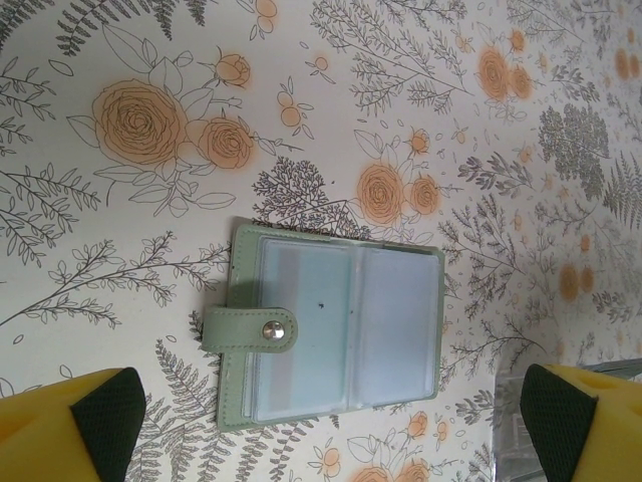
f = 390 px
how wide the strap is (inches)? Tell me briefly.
Around 0.8 inches, I'd say.

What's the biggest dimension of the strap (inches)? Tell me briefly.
1.7 inches or so.

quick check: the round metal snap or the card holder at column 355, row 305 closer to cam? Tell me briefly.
Should be the round metal snap.

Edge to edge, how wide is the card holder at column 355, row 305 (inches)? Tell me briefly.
Approximately 4.0 inches.

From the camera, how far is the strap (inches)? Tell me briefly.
7.1 inches from the camera.

